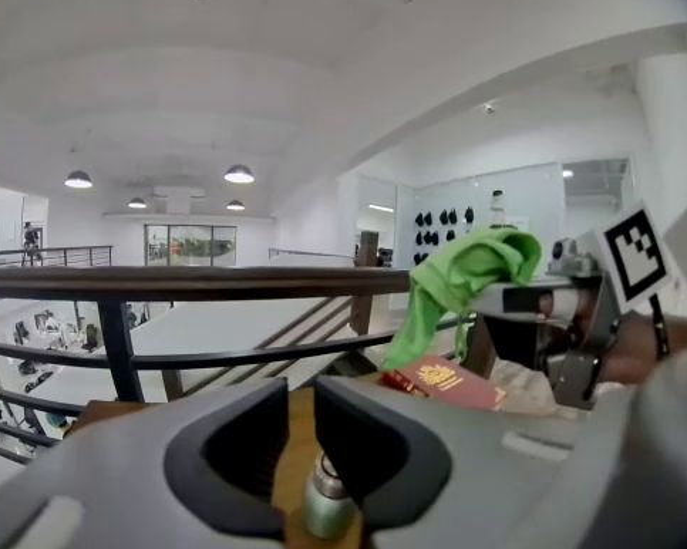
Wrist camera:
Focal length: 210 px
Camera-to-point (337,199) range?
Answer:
The distance between the lens and point (337,199) is 3.12 m.
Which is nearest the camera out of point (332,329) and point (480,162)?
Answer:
Comparing how far point (332,329) and point (480,162) are from the camera, the nearer is point (332,329).
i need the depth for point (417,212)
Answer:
Judging by eye, point (417,212) is 3.99 m from the camera.
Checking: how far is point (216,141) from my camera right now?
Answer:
Point (216,141) lies at roughly 3.31 m from the camera.
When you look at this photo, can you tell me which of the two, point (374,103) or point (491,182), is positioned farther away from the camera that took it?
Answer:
Ranking point (374,103) and point (491,182) by depth, the farther comes out as point (491,182).
